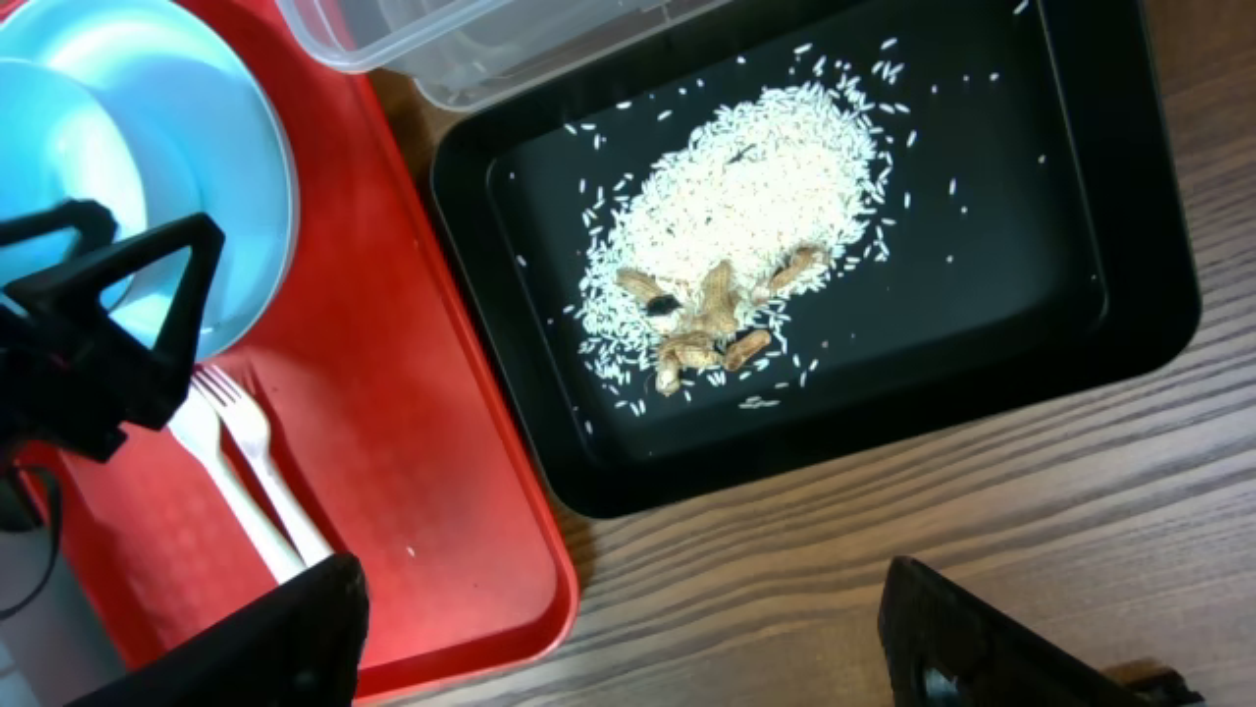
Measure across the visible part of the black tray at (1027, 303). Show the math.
Physical size ≈ 27.2 cm
Edge pixels: (476, 314), (1161, 126)
Apparent size = √((1161 − 476)² + (314 − 126)²) = 710 px
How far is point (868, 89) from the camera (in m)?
0.27
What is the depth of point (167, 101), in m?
0.31
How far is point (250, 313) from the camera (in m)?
0.32
